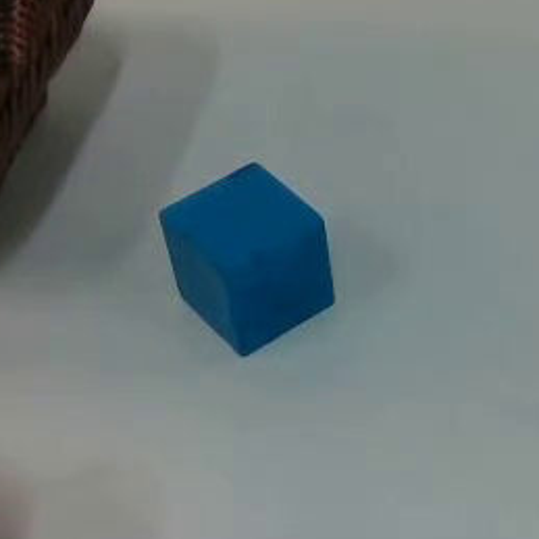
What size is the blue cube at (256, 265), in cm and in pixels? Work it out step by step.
True size: about 6.5 cm
Edges: (215, 184), (288, 327)
Size in the image = sqrt((288 - 215)^2 + (327 - 184)^2) = 161 px
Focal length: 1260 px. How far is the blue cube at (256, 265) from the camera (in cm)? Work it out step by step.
Depth = focal length * true size / size in the image = 1260 * 6.5 / 161 = 50.9 cm
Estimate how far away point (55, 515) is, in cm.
48.0
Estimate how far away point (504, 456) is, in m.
0.48
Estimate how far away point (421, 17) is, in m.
0.68
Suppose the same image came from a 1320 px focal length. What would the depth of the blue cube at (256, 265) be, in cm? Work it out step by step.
Depth = focal length * true size / size in the image = 1320 * 6.5 / 161 = 53.3 cm
